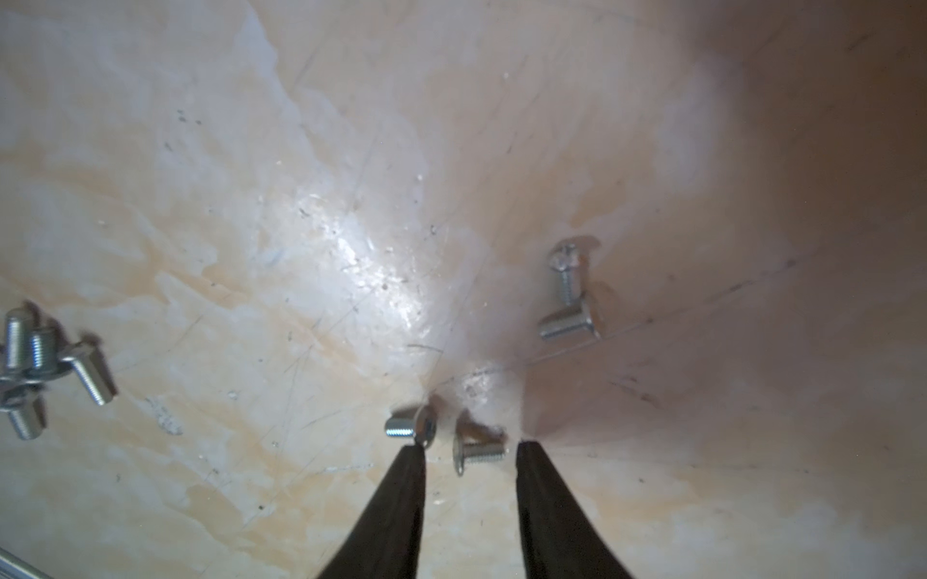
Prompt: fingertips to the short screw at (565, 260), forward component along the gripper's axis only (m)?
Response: 0.014

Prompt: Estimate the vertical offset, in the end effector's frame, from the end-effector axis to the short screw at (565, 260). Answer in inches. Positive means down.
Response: -2.2

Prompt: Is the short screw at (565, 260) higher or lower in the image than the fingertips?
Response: higher

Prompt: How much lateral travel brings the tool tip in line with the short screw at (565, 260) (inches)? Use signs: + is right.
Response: 1.0

